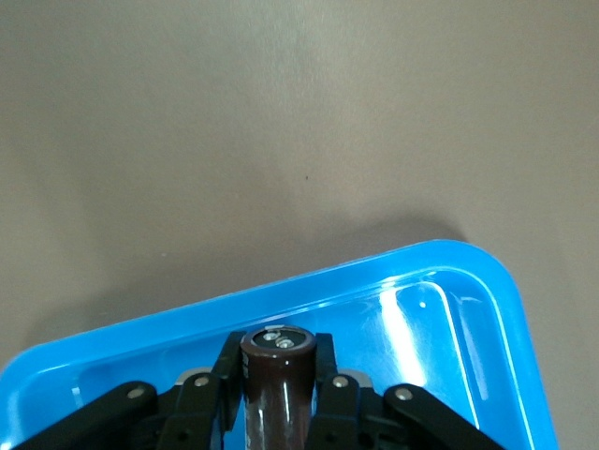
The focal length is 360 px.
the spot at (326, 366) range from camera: 5.1 inches.
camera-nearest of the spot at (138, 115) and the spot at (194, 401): The spot at (194, 401).
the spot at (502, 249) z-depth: 7.5 inches.
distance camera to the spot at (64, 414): 7.7 inches.
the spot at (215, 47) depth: 7.6 inches.
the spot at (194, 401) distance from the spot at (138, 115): 6.1 inches.
